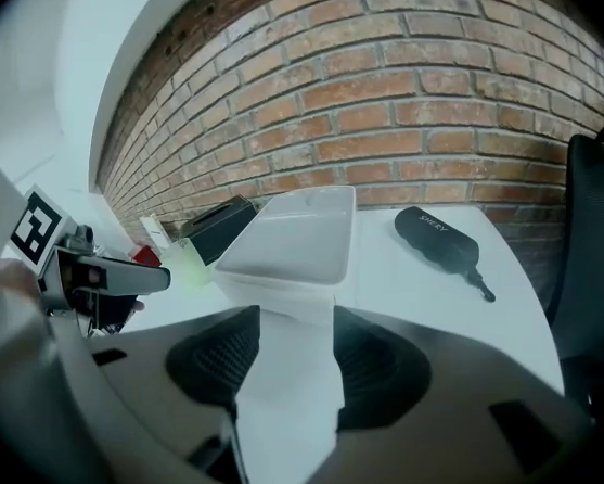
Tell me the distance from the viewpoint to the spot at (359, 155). around 31.5 cm
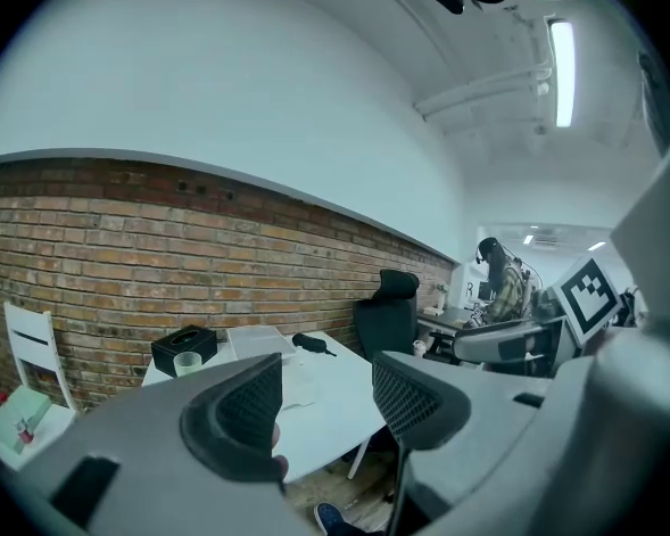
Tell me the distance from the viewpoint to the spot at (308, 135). around 63.5 cm
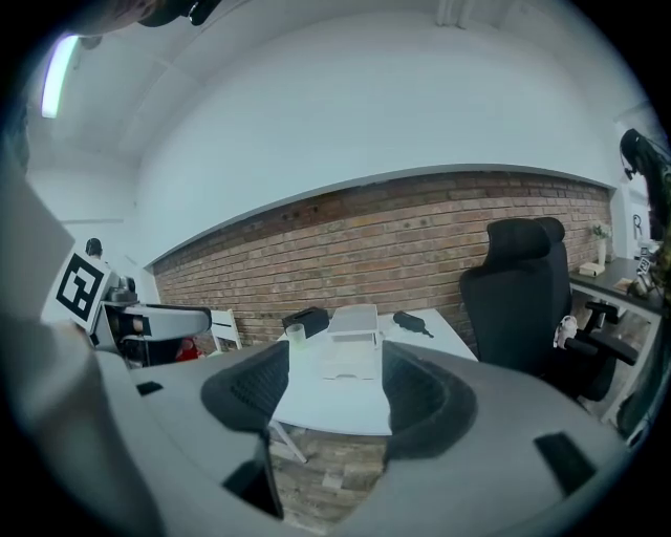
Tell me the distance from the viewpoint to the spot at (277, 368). around 8.2 cm
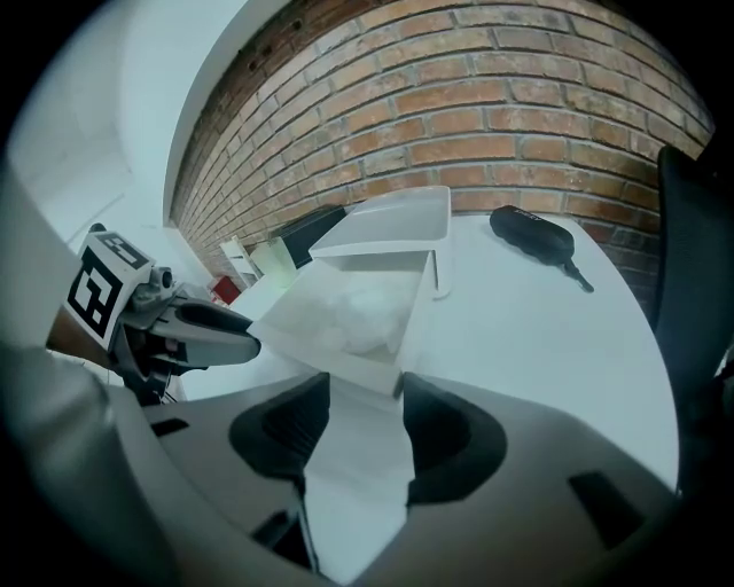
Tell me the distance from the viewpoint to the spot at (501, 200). around 30.6 cm
